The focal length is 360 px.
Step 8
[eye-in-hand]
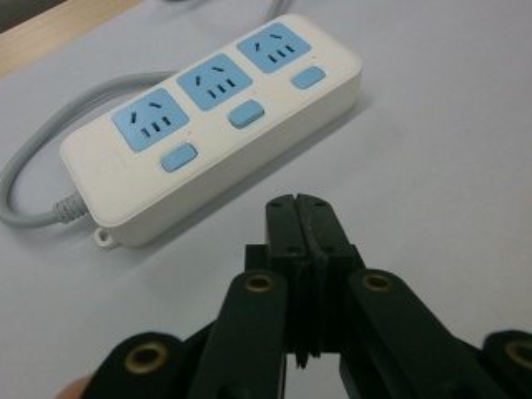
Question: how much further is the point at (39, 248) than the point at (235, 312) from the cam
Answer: 134mm

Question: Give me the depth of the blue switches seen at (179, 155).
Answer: 183mm

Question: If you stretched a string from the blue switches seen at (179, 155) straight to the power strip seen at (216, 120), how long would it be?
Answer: 28mm

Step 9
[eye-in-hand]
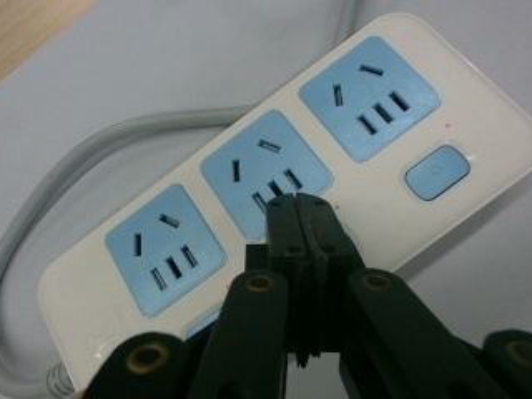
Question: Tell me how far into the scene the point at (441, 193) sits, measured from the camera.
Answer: 107mm

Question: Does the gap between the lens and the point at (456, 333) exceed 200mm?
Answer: nope

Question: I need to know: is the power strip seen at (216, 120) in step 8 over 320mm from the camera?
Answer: nope

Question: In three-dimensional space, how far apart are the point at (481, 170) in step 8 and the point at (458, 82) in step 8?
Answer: 68mm

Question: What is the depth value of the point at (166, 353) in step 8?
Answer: 58mm

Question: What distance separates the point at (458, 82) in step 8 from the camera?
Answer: 231mm

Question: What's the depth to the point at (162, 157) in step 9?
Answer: 164mm

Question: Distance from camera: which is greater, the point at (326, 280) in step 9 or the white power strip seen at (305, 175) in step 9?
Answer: the white power strip seen at (305, 175) in step 9

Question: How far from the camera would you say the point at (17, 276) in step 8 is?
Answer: 191mm

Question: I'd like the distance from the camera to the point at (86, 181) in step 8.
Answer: 181mm

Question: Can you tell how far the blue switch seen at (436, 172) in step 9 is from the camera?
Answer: 108mm

